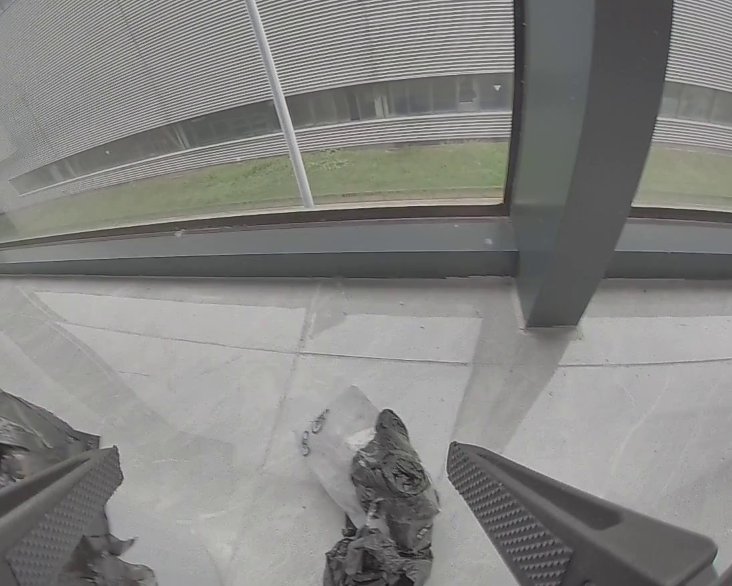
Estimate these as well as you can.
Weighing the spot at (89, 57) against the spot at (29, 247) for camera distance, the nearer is the spot at (89, 57).
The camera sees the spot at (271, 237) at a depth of 482 millimetres.
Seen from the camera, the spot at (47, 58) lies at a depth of 326 millimetres.
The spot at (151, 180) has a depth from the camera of 492 millimetres.
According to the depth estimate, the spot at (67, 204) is 533 millimetres from the camera.
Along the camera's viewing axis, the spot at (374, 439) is 257 millimetres out.
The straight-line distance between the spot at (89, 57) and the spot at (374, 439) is 607 millimetres.
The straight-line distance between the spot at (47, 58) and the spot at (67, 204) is 310 millimetres.
